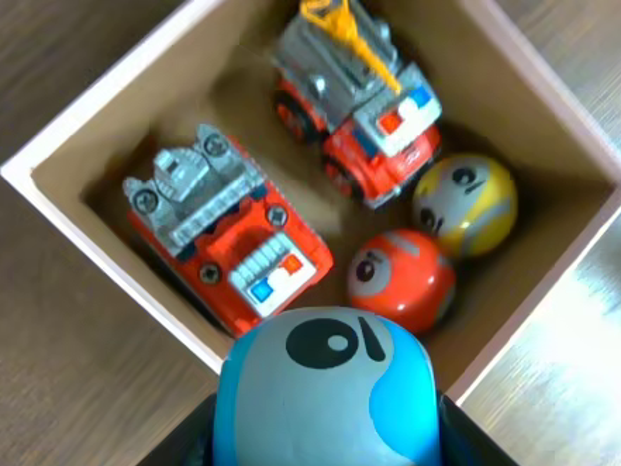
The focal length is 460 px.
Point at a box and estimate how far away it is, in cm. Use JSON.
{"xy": [196, 76], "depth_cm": 22.4}
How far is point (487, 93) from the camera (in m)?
0.23
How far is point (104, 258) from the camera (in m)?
0.17
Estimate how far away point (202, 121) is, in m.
0.27
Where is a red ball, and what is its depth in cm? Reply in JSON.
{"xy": [400, 272], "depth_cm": 23.9}
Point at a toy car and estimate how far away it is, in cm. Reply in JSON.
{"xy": [214, 218], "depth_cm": 20.7}
